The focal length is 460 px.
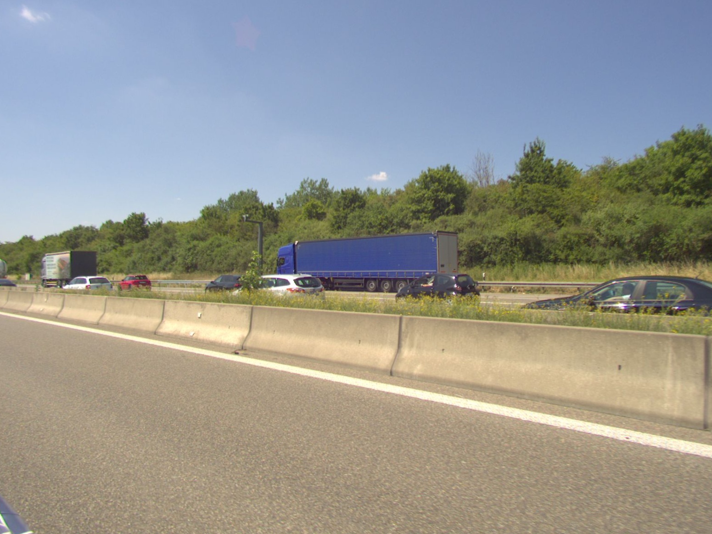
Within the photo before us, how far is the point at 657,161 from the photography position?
37179 millimetres

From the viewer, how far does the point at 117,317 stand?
1258cm

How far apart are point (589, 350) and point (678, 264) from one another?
31630 mm

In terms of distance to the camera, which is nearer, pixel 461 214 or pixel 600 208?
pixel 600 208

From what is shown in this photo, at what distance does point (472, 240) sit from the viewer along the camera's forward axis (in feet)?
129

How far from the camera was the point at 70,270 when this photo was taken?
1858 inches

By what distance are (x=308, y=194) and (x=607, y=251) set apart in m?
52.3

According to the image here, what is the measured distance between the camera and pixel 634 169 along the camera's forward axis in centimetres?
3849

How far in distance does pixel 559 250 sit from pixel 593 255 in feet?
7.85

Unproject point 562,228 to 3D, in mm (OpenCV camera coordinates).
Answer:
(15840, -2840, 35440)

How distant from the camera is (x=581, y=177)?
4049cm

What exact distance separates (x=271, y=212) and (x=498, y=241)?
35191 mm

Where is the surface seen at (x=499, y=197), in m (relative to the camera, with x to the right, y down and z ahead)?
(14.73, -6.90, 47.14)

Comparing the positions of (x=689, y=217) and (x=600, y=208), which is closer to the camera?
(x=689, y=217)

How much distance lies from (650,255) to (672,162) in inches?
328

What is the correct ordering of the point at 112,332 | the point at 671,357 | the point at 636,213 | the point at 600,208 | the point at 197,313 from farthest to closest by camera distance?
1. the point at 600,208
2. the point at 636,213
3. the point at 112,332
4. the point at 197,313
5. the point at 671,357

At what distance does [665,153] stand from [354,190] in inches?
1237

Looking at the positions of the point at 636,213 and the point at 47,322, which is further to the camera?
the point at 636,213

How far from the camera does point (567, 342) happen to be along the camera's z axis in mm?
5075

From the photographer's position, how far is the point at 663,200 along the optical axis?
1353 inches

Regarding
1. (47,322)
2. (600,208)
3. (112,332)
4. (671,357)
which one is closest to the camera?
(671,357)

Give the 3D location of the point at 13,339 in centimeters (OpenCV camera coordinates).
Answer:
(-809, 166, 1068)

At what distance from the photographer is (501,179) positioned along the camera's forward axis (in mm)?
50319
